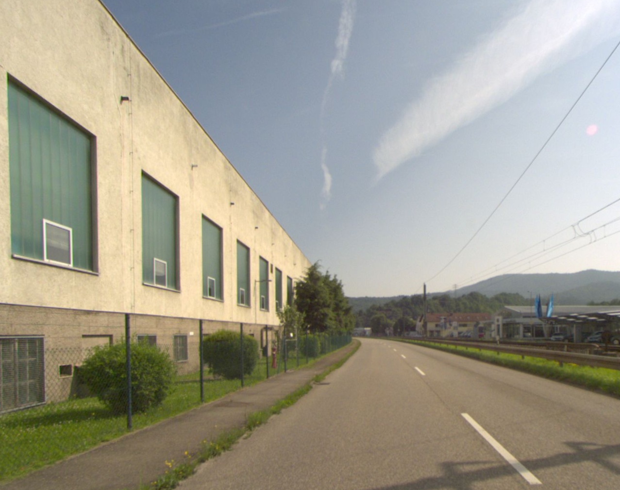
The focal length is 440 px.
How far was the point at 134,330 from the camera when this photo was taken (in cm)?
1536

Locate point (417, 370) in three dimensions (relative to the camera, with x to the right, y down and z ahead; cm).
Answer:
(456, 519, 1753)

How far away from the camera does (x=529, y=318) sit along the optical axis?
64930mm

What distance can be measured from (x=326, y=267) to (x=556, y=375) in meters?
33.6

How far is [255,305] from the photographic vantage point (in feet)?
101

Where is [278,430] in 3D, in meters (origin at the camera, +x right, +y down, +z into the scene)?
(-0.55, 3.31, 7.69)

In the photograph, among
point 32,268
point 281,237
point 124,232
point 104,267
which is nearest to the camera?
point 32,268

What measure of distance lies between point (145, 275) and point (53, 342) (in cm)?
556

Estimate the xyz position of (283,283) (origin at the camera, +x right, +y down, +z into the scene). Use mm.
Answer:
(-2147, 3691, 41588)

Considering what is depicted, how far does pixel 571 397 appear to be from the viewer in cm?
942

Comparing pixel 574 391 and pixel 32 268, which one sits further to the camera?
pixel 32 268

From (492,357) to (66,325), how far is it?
57.1ft

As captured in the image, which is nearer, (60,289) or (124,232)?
(60,289)

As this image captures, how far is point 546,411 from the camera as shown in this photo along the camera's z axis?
305 inches

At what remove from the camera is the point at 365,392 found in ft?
39.2

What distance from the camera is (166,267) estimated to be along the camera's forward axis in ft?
61.2

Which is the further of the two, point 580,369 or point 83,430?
point 580,369

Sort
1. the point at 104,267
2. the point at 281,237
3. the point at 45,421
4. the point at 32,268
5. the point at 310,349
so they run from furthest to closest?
the point at 281,237
the point at 310,349
the point at 104,267
the point at 32,268
the point at 45,421

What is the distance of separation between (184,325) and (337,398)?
9798 millimetres

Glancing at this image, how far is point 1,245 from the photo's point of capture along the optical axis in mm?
10710

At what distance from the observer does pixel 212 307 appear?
22767mm

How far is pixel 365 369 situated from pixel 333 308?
2510cm

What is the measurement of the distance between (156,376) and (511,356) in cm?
1683
